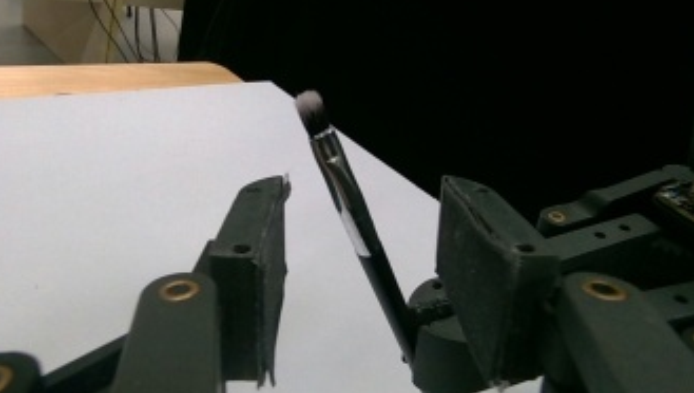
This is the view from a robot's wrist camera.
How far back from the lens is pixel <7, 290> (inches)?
9.1 inches
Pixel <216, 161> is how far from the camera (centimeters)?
40.6 centimeters
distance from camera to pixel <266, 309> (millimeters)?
83 millimeters
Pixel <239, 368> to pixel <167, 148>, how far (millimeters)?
347 millimeters
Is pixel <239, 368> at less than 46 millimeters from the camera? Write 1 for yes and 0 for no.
0
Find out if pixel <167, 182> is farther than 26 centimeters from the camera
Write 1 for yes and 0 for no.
1
